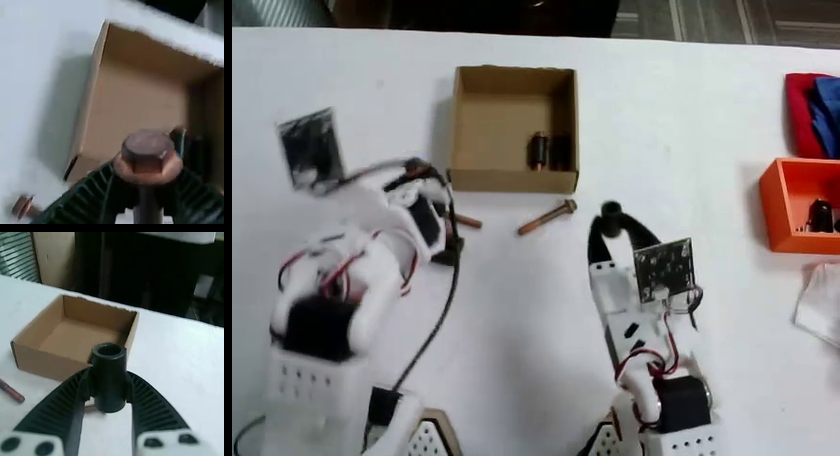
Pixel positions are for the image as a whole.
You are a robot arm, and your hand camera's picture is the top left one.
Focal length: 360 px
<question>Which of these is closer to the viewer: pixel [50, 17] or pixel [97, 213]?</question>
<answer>pixel [97, 213]</answer>
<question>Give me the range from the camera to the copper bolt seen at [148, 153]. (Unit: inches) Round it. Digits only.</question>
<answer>4</answer>
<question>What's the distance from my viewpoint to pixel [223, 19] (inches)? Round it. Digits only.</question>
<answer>65</answer>
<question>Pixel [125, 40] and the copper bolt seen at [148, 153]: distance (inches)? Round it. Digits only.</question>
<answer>11</answer>
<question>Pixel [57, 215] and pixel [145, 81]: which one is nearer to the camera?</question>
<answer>pixel [57, 215]</answer>
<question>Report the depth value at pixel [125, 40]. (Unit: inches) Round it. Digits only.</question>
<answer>15</answer>
